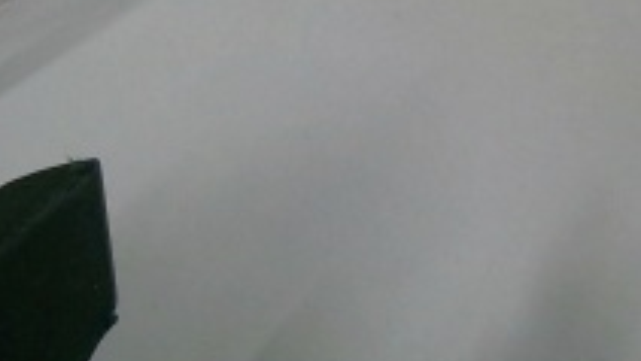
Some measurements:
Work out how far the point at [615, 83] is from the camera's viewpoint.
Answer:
~176 mm
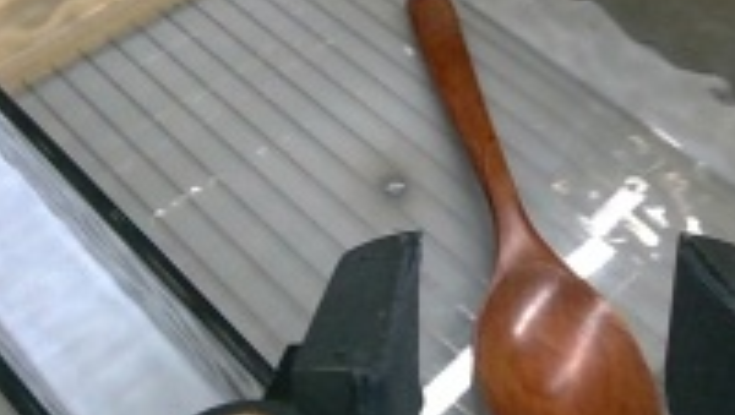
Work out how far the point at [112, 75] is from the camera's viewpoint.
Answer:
~277 mm
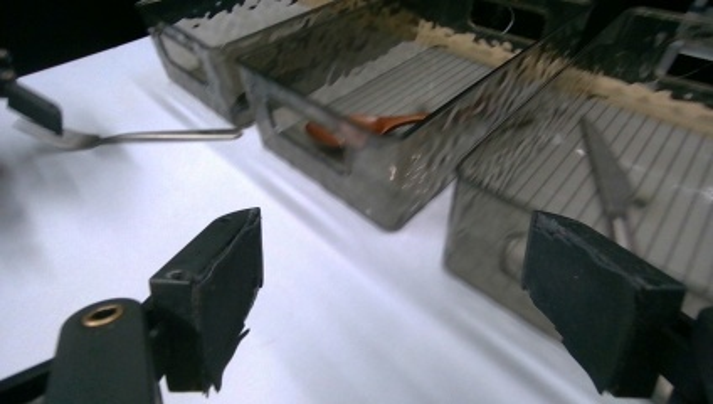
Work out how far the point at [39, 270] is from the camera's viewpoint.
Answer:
~239 mm
